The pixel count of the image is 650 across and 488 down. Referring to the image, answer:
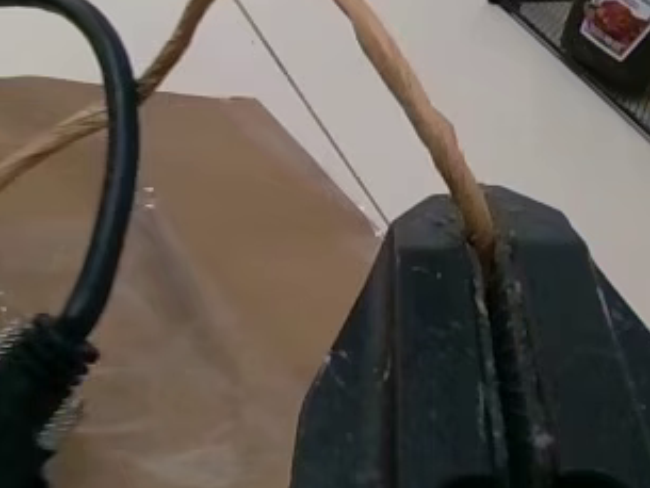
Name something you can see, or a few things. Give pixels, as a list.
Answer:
- bag (218, 252)

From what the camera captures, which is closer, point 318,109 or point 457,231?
point 457,231

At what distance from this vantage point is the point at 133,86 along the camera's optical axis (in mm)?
133

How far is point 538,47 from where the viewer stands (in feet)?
1.78

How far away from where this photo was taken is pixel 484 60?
517mm

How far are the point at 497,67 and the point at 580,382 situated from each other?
477mm

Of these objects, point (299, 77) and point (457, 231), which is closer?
point (457, 231)

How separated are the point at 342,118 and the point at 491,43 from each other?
153 millimetres

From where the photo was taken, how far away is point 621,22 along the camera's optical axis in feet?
1.62

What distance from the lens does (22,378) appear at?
5.00 inches

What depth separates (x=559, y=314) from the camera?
0.227ft

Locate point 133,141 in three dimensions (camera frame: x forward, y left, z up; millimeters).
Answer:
(131, 30, 16)

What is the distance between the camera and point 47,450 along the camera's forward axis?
136 millimetres

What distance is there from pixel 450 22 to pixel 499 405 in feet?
1.68

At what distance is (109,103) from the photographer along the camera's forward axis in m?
0.13

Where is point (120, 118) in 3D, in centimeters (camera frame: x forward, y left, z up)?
(13.1, 3.2, 2.0)
